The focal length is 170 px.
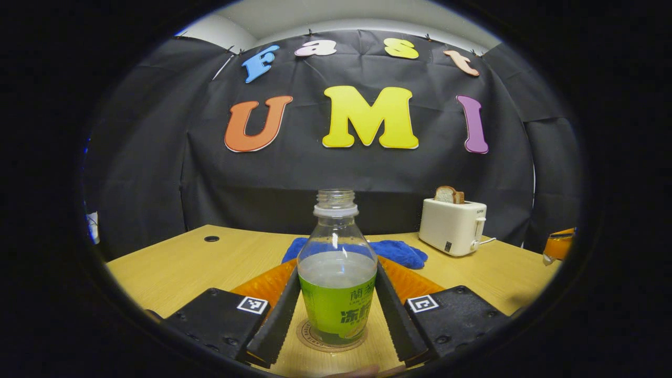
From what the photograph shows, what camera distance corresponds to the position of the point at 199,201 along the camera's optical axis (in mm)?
549

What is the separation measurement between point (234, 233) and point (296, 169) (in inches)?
13.17

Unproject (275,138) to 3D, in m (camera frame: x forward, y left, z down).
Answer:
(0.526, 0.210, -0.206)

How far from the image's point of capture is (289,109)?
52.9cm

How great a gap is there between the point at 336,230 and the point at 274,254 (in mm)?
342

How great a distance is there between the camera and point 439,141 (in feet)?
1.63

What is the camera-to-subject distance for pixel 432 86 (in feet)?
1.58

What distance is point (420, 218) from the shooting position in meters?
0.55

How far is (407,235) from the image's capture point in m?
0.53

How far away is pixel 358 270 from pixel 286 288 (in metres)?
0.05

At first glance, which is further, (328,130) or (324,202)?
(328,130)

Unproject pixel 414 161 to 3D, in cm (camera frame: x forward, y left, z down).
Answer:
(50.8, -26.6, -11.3)

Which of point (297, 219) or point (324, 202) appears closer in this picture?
point (324, 202)

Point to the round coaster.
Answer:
[309,341]

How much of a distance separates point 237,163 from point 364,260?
23.45 inches

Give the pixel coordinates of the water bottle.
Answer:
(336, 283)

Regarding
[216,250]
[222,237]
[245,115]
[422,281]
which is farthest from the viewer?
[245,115]

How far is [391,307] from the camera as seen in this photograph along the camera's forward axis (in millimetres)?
71

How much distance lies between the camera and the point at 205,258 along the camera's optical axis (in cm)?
27.7
